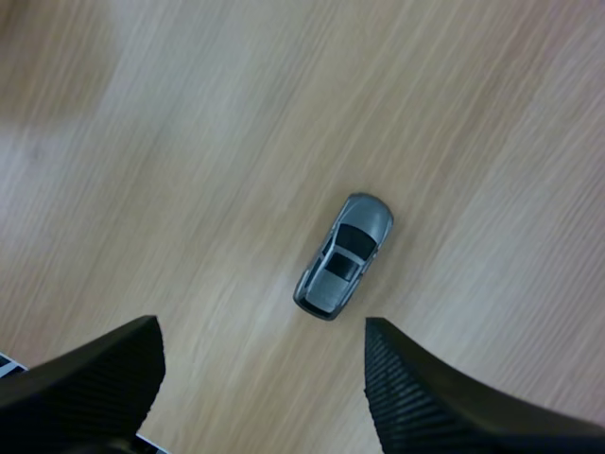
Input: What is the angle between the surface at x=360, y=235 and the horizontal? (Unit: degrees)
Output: 21 deg
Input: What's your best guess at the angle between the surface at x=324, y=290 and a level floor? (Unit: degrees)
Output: 6 deg
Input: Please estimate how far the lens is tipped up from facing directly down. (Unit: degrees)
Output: 8 deg
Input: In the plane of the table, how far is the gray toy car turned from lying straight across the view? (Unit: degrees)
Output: 60 deg
